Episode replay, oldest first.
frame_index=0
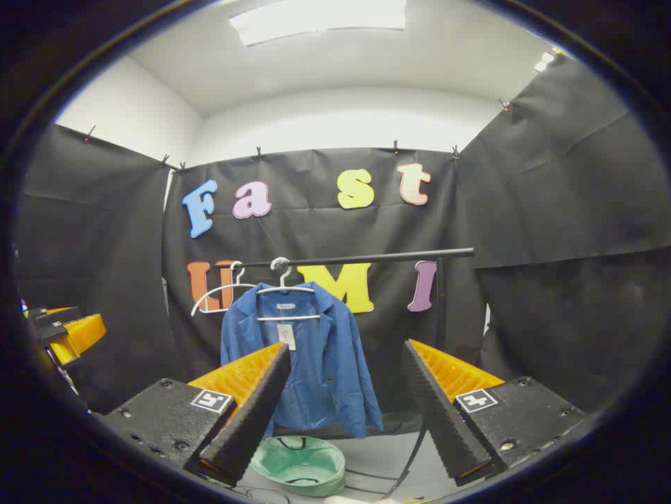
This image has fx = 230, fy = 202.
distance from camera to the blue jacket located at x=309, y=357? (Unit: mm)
Maybe 638 mm.

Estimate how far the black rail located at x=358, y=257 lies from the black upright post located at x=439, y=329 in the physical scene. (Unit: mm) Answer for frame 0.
248 mm or so.

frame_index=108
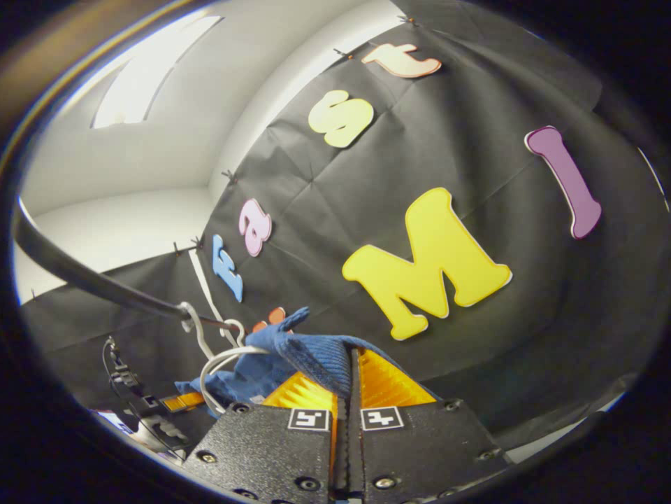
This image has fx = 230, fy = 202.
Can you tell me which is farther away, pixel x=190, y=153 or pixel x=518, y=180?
Pixel x=190, y=153 lies farther out.

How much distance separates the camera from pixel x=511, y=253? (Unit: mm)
Roughly 354 mm.

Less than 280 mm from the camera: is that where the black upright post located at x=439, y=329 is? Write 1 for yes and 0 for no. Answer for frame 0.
0

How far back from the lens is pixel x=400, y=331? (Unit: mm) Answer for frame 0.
Depth: 1037 mm.

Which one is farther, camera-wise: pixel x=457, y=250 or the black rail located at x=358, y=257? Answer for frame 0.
Looks like the black rail located at x=358, y=257.

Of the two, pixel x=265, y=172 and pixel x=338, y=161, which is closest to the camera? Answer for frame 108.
Pixel x=338, y=161, I think.

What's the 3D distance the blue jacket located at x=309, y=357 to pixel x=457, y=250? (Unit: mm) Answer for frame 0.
Estimated: 561 mm.

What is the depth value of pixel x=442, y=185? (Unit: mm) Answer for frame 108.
Roughly 434 mm from the viewpoint.

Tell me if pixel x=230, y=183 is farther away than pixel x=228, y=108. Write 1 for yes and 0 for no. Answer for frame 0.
0

